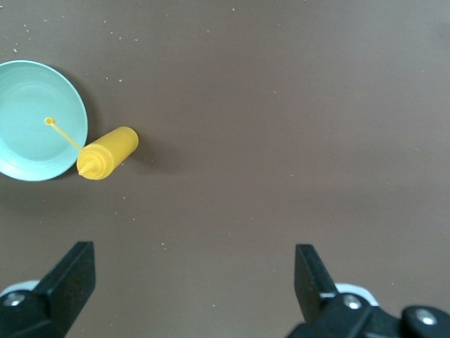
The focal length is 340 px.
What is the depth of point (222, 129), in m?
0.570
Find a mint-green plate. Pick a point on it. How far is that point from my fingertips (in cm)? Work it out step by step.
Where the fingertips would meet: pixel (198, 251), depth ≈ 16.4 cm
Mint-green plate: pixel (26, 120), depth ≈ 57.0 cm
Ahead = object depth - fingertip depth = 57.0 - 16.4 = 40.6 cm
Right of the fingertips ≈ -31.6 cm
Down from the fingertips ≈ -7.1 cm
Total distance = √(ahead² + right² + down²) = √(40.6² + (-31.6)² + (-7.1)²) = 51.9 cm
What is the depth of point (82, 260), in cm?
13.7
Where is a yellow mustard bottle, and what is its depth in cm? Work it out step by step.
Position in the image: (106, 152)
Edges: (99, 138), (116, 168)
Apparent size = √((116 - 99)² + (168 - 138)²) = 34 px
Real size ≈ 4.8 cm
Distance from the camera = focal length · real size / apparent size = 340 · 4.8 / 34 = 48.0 cm
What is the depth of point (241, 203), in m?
0.591
